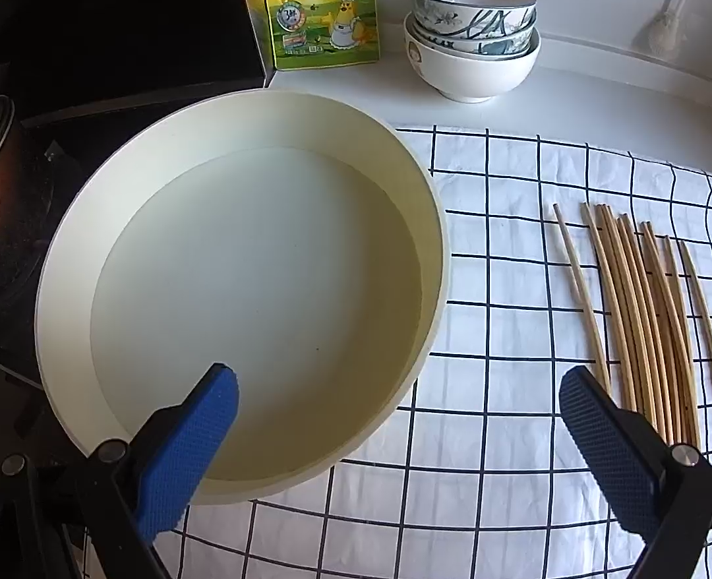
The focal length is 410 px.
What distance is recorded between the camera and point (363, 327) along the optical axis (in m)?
0.257

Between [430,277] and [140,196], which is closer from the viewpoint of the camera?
[430,277]

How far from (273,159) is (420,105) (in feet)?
0.546

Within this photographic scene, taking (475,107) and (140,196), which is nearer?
(140,196)

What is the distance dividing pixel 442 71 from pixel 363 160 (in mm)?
121

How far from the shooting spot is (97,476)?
0.064 meters

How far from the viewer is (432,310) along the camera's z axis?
8.17 inches

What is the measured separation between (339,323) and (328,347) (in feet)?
0.057

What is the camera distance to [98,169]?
0.889 ft

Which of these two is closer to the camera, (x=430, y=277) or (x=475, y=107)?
(x=430, y=277)

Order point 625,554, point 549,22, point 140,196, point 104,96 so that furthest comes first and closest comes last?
point 104,96 → point 549,22 → point 140,196 → point 625,554

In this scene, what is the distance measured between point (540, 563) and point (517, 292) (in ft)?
0.645

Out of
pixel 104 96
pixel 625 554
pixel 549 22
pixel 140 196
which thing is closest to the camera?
pixel 625 554

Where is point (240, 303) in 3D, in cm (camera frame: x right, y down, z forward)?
(-8.0, 1.1, 27.2)

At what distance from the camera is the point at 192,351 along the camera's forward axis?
0.261 metres

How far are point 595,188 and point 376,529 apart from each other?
12.83 inches

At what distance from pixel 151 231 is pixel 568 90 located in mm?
461

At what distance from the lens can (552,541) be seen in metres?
0.202

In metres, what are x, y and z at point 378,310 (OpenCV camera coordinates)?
(0.014, 0.013, 0.261)

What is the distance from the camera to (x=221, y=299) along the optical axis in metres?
0.275

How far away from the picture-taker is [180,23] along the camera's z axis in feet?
1.112

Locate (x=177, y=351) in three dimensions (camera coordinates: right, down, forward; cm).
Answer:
(-12.5, 4.5, 26.1)

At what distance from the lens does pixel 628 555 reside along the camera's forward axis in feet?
0.611
